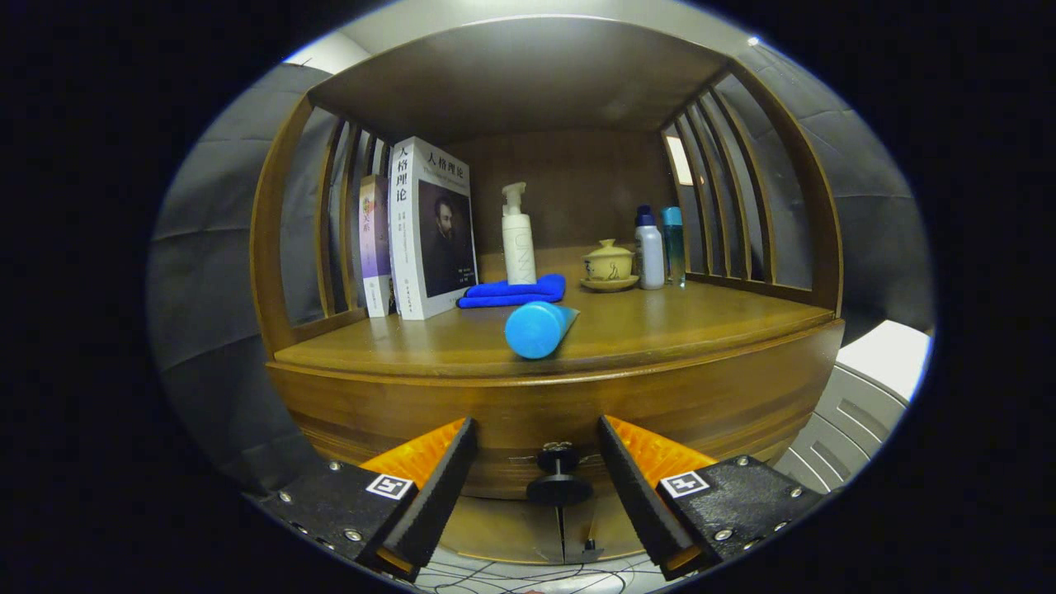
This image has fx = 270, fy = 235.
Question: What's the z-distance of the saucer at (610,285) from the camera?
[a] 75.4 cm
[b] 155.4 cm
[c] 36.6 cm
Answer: c

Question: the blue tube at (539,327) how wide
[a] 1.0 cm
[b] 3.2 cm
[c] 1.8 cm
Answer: b

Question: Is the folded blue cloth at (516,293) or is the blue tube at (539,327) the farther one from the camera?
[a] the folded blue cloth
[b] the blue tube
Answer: a

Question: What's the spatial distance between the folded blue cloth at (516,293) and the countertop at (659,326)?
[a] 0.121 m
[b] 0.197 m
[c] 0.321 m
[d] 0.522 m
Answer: b

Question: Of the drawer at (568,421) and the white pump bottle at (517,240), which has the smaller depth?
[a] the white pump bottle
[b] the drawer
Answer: b

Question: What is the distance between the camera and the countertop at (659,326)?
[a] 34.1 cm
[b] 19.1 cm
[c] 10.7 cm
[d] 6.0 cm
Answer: b

